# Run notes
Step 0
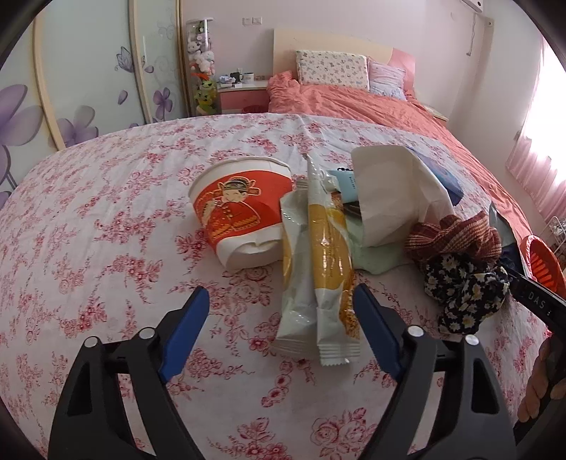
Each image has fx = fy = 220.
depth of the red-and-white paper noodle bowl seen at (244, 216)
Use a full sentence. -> The distance from the camera to the red-and-white paper noodle bowl seen at (244, 216) comes out to 14.5 cm.
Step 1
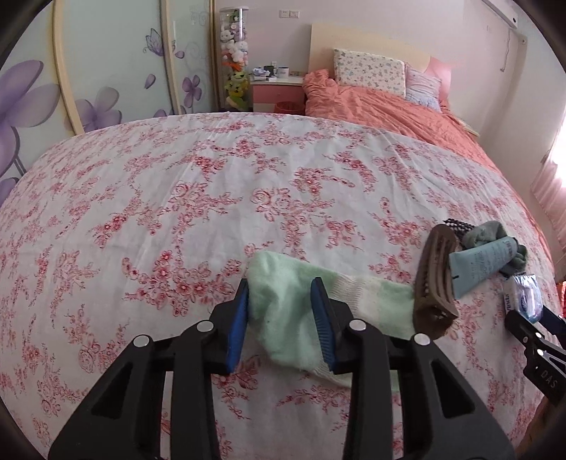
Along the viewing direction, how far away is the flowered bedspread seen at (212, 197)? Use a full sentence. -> The depth of the flowered bedspread seen at (212, 197) is 17.9 cm.
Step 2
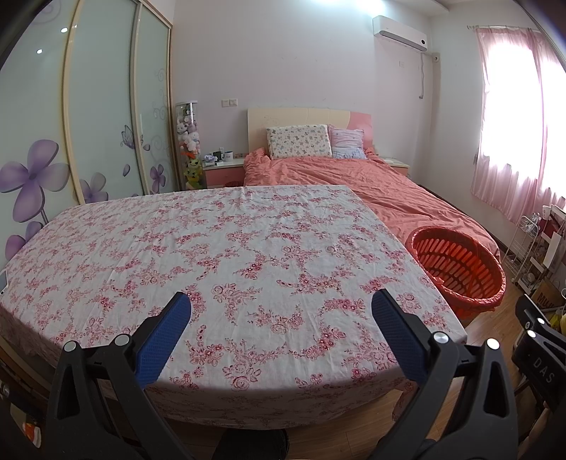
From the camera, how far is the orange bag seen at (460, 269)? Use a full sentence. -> In camera coordinates, the orange bag seen at (460, 269) has a depth of 45.1 cm.
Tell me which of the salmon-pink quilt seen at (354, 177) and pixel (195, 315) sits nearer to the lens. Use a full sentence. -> Comparing the salmon-pink quilt seen at (354, 177) and pixel (195, 315), the smaller distance from the camera belongs to pixel (195, 315).
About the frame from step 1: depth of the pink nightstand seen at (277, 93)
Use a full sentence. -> From the lens, the pink nightstand seen at (277, 93) is about 151.9 cm away.
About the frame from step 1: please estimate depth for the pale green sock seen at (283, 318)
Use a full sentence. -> The pale green sock seen at (283, 318) appears at a camera distance of 10.7 cm.
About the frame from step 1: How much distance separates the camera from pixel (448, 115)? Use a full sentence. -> Pixel (448, 115) is at a depth of 139.9 cm.
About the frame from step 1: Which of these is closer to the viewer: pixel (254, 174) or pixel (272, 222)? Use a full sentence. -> The nearer to the camera, of pixel (254, 174) and pixel (272, 222), is pixel (272, 222).
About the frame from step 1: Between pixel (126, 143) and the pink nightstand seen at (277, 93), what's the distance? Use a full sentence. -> The Euclidean distance from pixel (126, 143) to the pink nightstand seen at (277, 93) measures 161.8 cm.
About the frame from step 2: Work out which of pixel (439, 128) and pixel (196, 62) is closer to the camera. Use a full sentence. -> Measured from the camera, the closer of pixel (439, 128) and pixel (196, 62) is pixel (196, 62).
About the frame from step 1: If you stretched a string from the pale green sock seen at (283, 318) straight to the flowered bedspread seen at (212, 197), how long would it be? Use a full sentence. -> distance from the pale green sock seen at (283, 318) to the flowered bedspread seen at (212, 197) is roughly 11.9 cm
